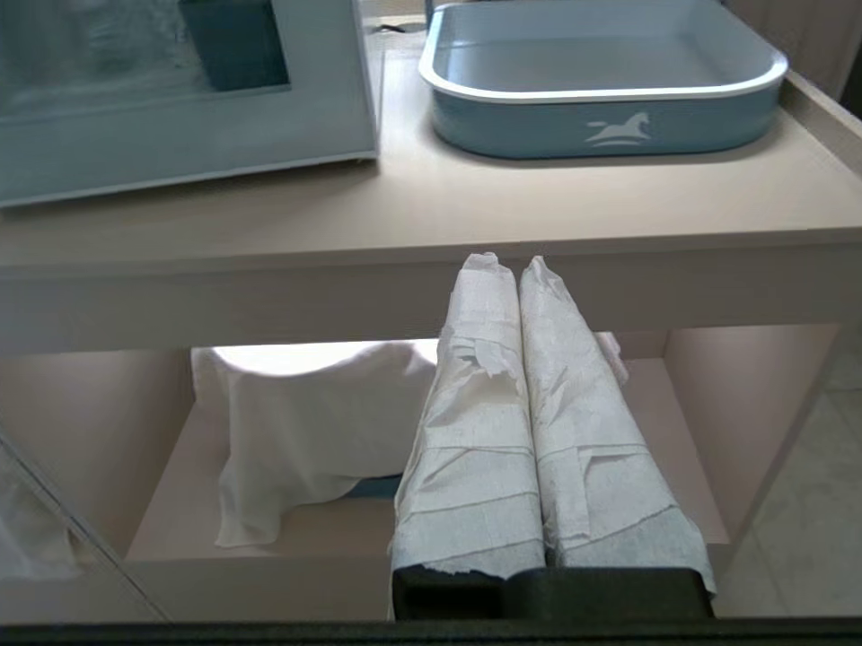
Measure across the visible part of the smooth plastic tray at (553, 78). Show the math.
Real size: about 31.1 cm
Edge pixels: (426, 78), (781, 78)
Apparent size = 781 - 426 = 355 px
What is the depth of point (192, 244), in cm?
45.1
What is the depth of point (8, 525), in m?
0.763
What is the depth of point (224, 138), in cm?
49.5
